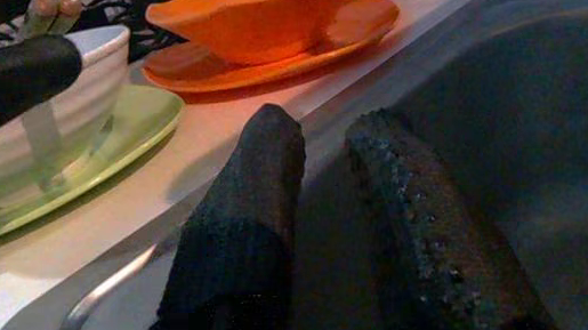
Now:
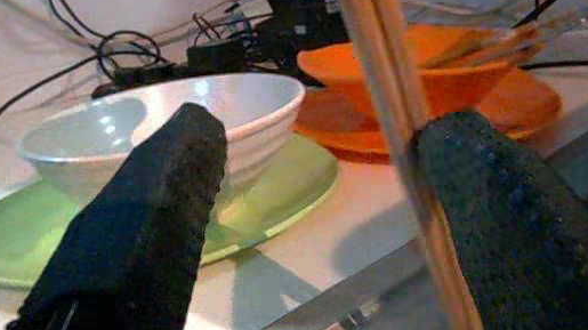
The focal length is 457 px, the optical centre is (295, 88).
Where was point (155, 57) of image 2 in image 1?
[14, 40]
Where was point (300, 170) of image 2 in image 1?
[148, 119]
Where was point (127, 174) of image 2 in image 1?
on the gripper
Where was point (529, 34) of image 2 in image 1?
out of view
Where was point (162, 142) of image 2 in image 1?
on the gripper
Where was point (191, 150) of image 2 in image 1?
on the gripper
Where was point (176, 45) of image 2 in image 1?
hidden
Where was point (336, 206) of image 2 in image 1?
[180, 144]
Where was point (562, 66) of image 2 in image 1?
out of view
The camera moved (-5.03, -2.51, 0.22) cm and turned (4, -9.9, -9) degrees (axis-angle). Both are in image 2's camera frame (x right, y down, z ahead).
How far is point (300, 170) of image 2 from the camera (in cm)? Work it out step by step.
In image 1: (148, 119)
Lens distortion: small
With the camera's turn undone = (148, 119) rotated by (-4, 9.9, 9) degrees = (225, 133)
Shift in x = 225 - 300 = -75 px
Pixels from centre = 225 - 295 = -70 px
Depth = (focal length * move right - pixels from centre * move ahead) / shift = (457 * (-5.03) - (-70) * 0.22) / (-75) = (-2298.71 - (-15.4)) / (-75) = -2283.31 / (-75) = 30.4 cm
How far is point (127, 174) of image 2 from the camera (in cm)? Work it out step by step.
In image 1: it moves with the camera, so can't triangulate
Depth by eye ~ 7.6 cm
